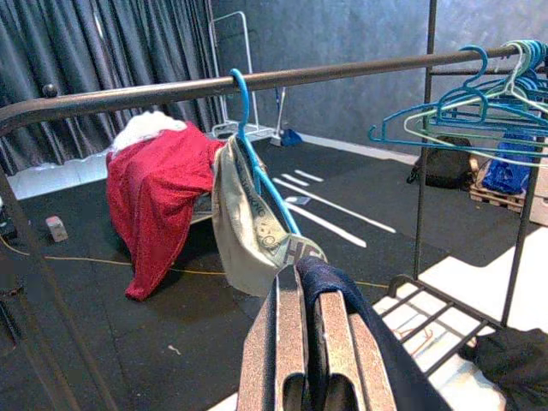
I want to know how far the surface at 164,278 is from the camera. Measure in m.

1.428 m

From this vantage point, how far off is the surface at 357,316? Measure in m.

0.081 m

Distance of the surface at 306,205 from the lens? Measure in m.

1.919 m

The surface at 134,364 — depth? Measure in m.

1.054 m

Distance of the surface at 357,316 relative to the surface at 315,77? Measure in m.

0.342 m

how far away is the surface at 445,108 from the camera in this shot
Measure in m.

0.684 m

